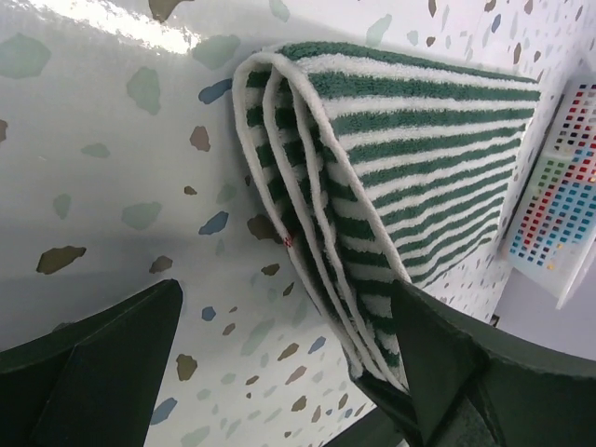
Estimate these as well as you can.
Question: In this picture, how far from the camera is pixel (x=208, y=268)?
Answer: 17.3 centimeters

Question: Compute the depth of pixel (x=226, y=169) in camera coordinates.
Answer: 16.0 centimeters

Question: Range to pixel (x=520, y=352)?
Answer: 7.6 centimeters

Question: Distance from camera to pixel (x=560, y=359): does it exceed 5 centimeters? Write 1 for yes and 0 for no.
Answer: 1

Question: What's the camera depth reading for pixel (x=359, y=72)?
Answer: 16.1 centimeters

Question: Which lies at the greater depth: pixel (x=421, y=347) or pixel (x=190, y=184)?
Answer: Pixel (x=190, y=184)

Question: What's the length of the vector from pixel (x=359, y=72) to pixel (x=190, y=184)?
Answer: 8.9 centimeters

